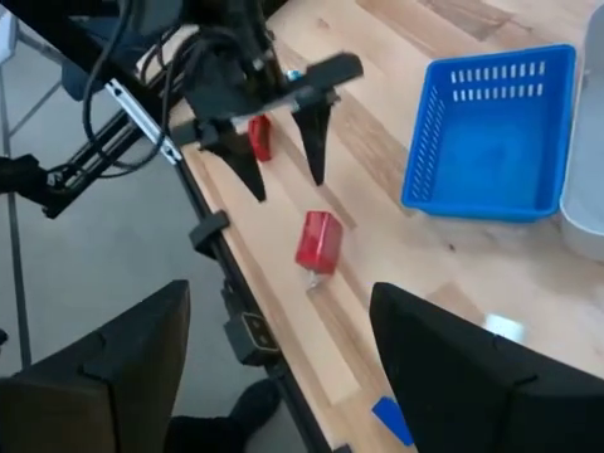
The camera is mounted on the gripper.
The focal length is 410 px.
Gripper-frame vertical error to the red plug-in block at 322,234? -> 9.3 centimeters down.
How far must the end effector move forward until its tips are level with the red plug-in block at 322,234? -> 28.5 centimeters.
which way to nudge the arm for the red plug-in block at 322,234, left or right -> Right.
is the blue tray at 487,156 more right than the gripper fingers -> Yes.
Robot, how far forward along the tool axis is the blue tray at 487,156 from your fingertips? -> 29.5 centimeters.
